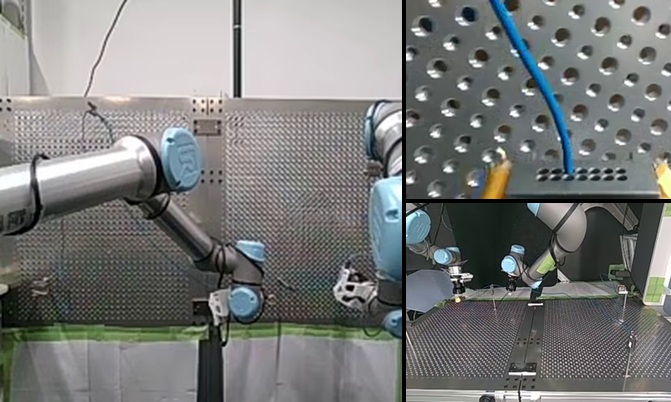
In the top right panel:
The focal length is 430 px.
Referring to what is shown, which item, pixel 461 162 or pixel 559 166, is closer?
pixel 559 166

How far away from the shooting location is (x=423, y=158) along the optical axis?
0.223 m

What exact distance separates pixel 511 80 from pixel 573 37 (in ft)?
0.121

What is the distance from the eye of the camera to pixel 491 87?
21.2 centimetres

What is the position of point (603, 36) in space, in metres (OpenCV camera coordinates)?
(0.032, -0.031, 0.209)

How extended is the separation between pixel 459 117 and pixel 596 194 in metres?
0.119

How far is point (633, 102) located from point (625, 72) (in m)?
0.017

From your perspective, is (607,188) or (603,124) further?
(603,124)

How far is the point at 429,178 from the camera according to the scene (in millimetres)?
224

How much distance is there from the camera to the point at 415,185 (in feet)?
0.736

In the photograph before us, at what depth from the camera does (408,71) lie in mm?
208

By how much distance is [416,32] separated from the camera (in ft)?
0.669

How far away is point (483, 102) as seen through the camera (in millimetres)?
215

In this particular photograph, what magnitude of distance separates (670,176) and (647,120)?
0.101 m

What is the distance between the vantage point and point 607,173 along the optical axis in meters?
0.119

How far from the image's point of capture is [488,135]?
8.64 inches

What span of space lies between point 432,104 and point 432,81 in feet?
0.037

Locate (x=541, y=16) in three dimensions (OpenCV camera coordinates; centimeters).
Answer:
(0.1, -3.9, 20.6)

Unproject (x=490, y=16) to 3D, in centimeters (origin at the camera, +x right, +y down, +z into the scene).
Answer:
(-2.2, -3.8, 20.3)

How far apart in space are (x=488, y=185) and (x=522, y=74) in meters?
0.094

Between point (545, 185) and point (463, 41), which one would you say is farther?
point (463, 41)
